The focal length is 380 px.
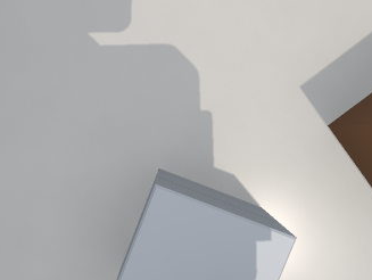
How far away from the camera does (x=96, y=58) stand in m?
0.156

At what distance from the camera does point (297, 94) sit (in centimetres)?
16.0

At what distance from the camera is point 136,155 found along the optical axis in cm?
15.8

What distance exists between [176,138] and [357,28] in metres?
0.086

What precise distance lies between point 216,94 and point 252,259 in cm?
7.0

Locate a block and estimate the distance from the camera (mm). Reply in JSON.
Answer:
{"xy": [195, 265], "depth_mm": 114}

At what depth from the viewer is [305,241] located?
0.162m

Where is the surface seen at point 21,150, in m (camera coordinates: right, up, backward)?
(-0.067, -0.004, -0.155)

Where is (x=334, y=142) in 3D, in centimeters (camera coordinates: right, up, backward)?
(6.2, -0.1, -16.1)

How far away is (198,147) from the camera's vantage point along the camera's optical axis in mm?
159

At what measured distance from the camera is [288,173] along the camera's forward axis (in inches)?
6.32

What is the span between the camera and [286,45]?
0.521 ft

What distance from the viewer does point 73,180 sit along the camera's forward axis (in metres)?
0.157
